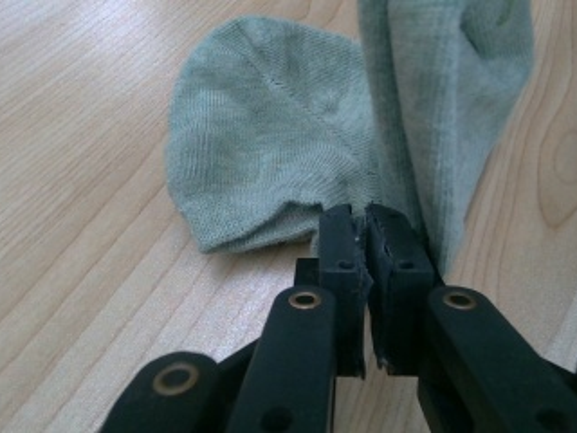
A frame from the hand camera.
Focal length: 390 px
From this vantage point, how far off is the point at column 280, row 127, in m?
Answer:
Its depth is about 0.122 m.
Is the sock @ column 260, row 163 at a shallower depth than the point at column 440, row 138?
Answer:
No.
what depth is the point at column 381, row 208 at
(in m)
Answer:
The camera is 0.093 m from the point at column 381, row 208.
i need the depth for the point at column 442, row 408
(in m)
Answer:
0.065 m.
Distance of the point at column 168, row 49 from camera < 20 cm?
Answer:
Yes.
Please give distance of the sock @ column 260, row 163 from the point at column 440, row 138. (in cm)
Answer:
Roughly 5.4 cm in a straight line.
